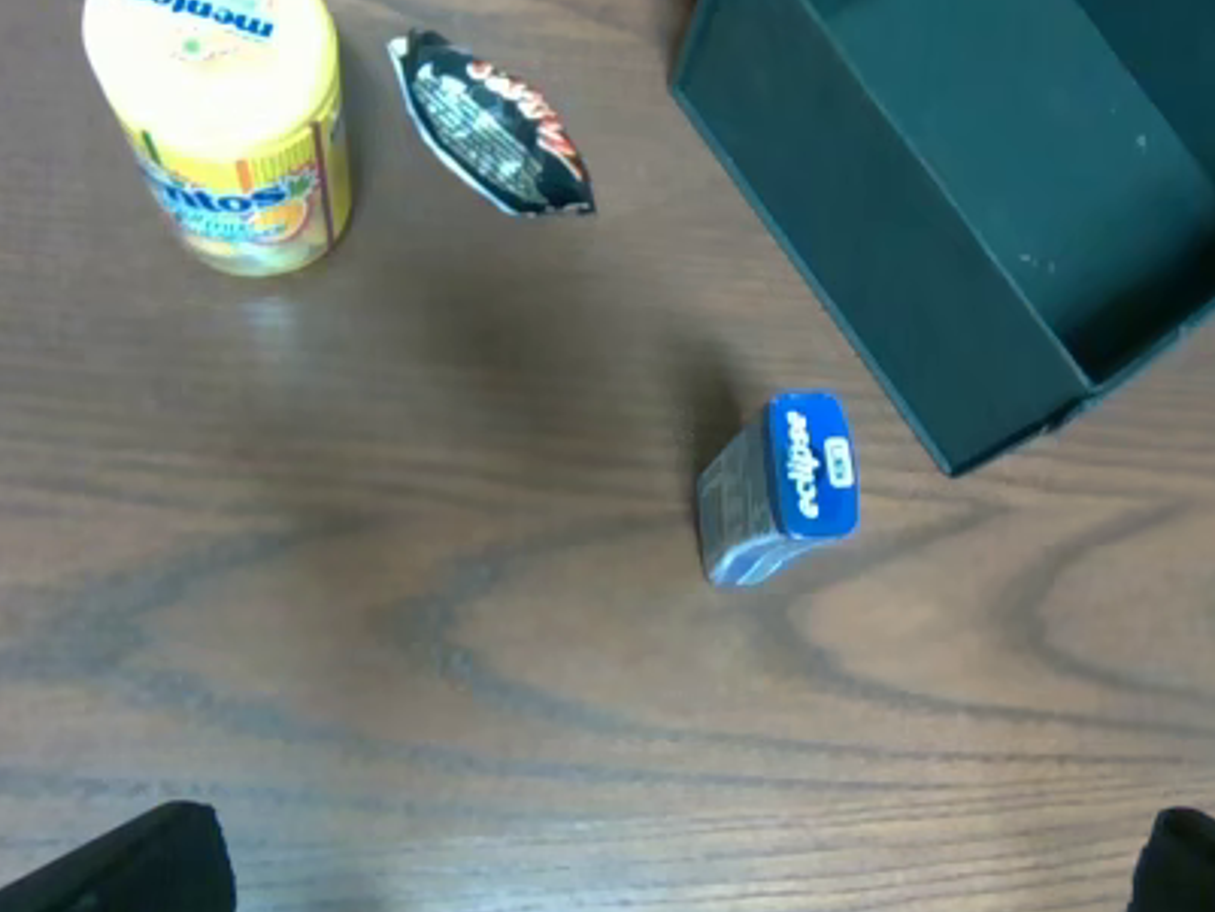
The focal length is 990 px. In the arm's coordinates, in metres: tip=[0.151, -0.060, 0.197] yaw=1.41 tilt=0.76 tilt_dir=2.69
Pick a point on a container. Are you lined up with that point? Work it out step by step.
Container: at (213, 37)
Going straight down, the gripper lands at: (483, 805)
Gap right in the image ≈ -0.080 m
Gap up in the image ≈ 0.173 m
Image right, in the arm's axes = (cos(yaw), sin(yaw)) = (cos(1.41), sin(1.41)) = (0.160, 0.987)
Image up, in the arm's axes = (-sin(yaw), cos(yaw)) = (-0.987, 0.160)
Move = gap right * image right + gap up * image up = -0.080 * (0.160, 0.987) + 0.173 * (-0.987, 0.160) = (-0.184, -0.051) m
Target = tip + move = (0.151, -0.060) + (-0.184, -0.051) = (-0.033, -0.111) m
Distance to move = sqrt((-0.184)^2 + (-0.051)^2) = 0.191 m
Lined up (within 0.02 m)? 0.191 >= 0.02, so no
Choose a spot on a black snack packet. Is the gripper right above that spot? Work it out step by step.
Black snack packet: at (480, 113)
Going straight down, the gripper lands at: (483, 805)
Gap right in the image ≈ -0.015 m
Gap up in the image ≈ 0.219 m
Image right, in the arm's axes = (cos(yaw), sin(yaw)) = (cos(1.41), sin(1.41)) = (0.160, 0.987)
Image up, in the arm's axes = (-sin(yaw), cos(yaw)) = (-0.987, 0.160)
Move = gap right * image right + gap up * image up = -0.015 * (0.160, 0.987) + 0.219 * (-0.987, 0.160) = (-0.219, 0.020) m
Target = tip + move = (0.151, -0.060) + (-0.219, 0.020) = (-0.068, -0.040) m
Distance to move = sqrt((-0.219)^2 + 0.020^2) = 0.220 m
Lined up (within 0.02 m)? 0.220 >= 0.02, so no
